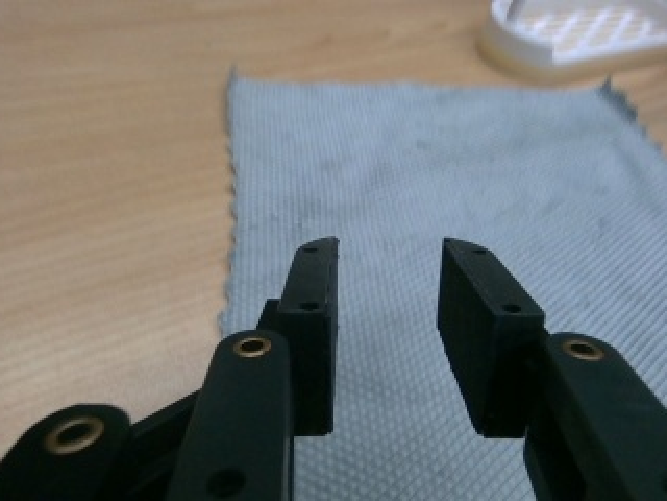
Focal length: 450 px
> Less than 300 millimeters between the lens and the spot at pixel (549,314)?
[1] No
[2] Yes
[2] Yes
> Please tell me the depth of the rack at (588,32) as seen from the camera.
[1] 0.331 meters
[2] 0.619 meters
[1] 0.331 meters
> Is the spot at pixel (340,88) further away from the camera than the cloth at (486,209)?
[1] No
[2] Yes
[2] Yes
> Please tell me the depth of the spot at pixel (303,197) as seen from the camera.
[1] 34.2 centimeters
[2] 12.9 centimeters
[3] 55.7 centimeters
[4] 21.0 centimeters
[4] 21.0 centimeters
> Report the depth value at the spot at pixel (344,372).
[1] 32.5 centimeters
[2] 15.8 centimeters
[2] 15.8 centimeters
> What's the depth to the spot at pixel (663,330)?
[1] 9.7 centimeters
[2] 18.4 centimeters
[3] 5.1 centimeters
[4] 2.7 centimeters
[2] 18.4 centimeters
